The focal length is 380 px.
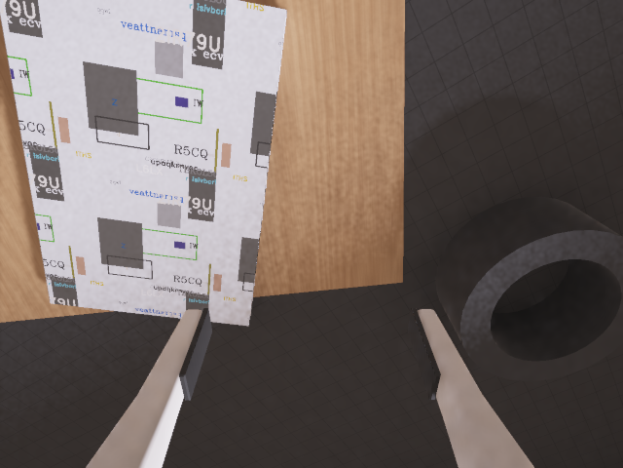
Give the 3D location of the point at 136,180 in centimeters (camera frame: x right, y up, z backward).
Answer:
(-10.1, 3.1, -22.1)

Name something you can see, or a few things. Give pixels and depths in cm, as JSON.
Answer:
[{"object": "book", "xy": [147, 147], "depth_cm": 21.3}]

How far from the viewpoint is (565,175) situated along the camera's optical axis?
24.0 cm

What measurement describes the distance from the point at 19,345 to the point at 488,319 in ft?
1.10

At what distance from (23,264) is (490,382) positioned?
0.37m

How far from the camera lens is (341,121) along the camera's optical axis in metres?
0.22

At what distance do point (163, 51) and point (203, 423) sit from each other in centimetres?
29.7

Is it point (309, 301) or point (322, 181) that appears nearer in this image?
point (322, 181)

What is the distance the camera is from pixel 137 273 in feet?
0.82

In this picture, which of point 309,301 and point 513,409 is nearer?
point 309,301

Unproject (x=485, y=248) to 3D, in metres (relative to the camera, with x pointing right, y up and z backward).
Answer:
(0.102, -0.008, -0.226)

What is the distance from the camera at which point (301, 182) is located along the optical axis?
9.33 inches

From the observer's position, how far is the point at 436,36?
203 millimetres

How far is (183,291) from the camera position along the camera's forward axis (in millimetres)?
257

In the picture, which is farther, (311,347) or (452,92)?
(311,347)

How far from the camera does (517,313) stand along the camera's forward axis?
0.29 m

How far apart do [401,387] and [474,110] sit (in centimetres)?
22.5

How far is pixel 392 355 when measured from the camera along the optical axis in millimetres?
305
